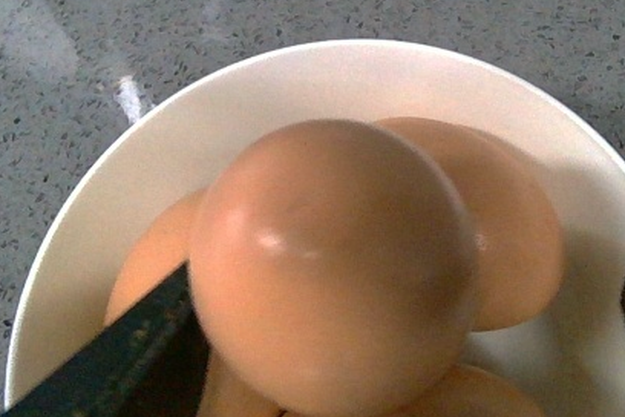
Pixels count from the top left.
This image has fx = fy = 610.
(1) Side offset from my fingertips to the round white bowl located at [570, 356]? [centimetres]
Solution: 3.5 cm right
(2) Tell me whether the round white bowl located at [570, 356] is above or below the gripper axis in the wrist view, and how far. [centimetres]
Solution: 3.3 cm down
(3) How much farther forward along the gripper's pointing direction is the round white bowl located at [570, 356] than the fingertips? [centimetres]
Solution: About 1.1 cm
